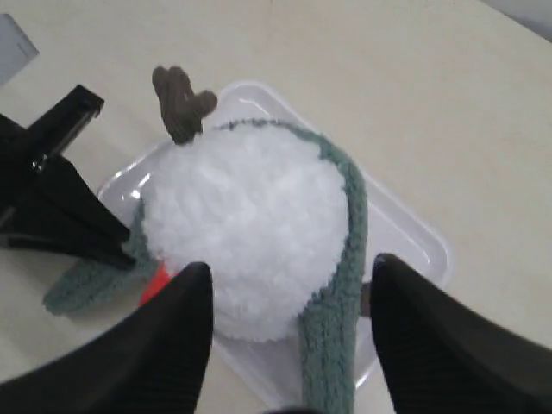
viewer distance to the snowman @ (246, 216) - 21 cm
